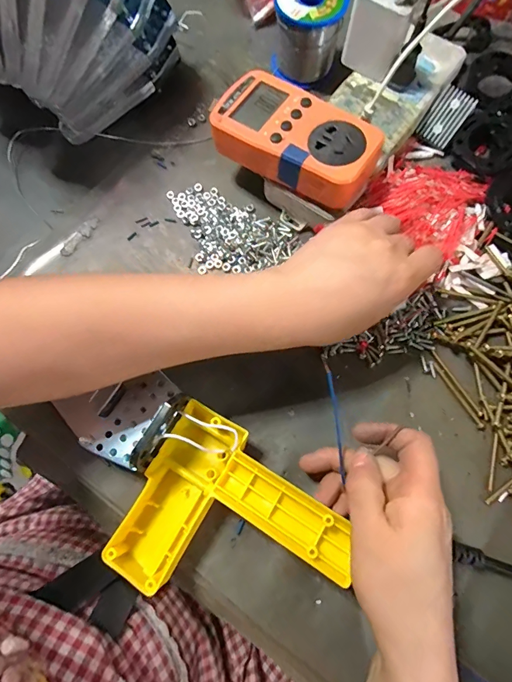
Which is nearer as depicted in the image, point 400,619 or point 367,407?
point 400,619

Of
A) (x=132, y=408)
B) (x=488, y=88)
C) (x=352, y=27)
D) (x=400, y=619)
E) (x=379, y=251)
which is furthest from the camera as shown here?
(x=488, y=88)

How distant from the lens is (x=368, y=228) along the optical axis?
0.808 feet

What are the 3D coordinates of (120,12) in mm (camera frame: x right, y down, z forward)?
(-108, -260, 300)

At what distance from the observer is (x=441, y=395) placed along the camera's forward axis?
0.293 metres

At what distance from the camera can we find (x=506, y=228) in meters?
0.327

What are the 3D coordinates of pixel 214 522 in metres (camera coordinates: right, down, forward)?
(-0.029, 0.128, 0.267)

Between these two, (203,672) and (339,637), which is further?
(203,672)

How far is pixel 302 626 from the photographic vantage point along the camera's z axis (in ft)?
0.824

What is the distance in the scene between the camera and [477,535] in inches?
10.14

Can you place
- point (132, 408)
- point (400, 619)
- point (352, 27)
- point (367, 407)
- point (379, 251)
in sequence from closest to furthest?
point (400, 619), point (379, 251), point (132, 408), point (367, 407), point (352, 27)

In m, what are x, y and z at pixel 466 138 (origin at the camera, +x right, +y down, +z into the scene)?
(0.188, -0.181, 0.337)

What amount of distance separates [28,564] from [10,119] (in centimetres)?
41.0

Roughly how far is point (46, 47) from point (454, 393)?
1.352 feet

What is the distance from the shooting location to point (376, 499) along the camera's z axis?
0.211m

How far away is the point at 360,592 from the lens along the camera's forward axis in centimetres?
20.2

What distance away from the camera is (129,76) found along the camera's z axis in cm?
34.5

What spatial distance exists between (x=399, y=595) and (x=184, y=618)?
8.06 inches

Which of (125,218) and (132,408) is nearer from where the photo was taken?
(132,408)

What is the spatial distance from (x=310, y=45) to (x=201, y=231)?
0.665 ft

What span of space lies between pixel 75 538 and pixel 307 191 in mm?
342

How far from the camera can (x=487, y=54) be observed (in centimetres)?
36.0

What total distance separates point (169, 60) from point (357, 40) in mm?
175
